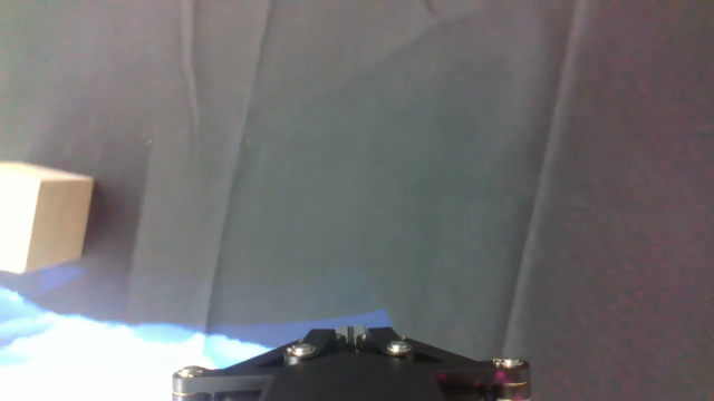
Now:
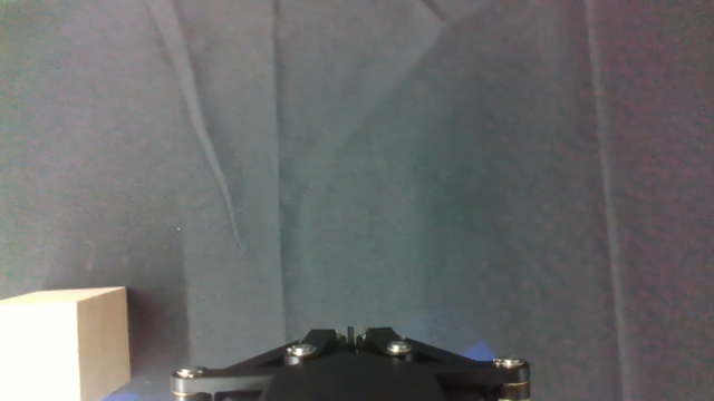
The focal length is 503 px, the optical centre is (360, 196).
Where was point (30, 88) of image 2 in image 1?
out of view
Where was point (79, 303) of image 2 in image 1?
[43, 182]
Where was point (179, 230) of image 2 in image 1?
[147, 142]
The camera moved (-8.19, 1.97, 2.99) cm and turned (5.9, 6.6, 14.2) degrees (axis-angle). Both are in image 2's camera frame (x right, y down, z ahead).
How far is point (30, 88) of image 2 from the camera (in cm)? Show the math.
Same point in image 1: out of view, so can't triangulate
Depth ≈ 32.0 cm
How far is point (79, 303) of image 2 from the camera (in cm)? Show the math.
Same point in image 1: (43, 182)
Lens distortion: small
Corrected for the turn = (43, 182) rotated by (-5.9, -6.6, -14.2) degrees = (-35, 328)
Parallax in x = -35 - 79 = -114 px
Pixels from centre = -35 - 360 = -395 px
Depth = (focal length · move right - pixels from centre · move ahead) / parallax = (503 · (-8.19) - (-395) · 2.99) / (-114) = (-4119.57 - (-1181.05)) / (-114) = -2938.52 / (-114) = 25.8 cm
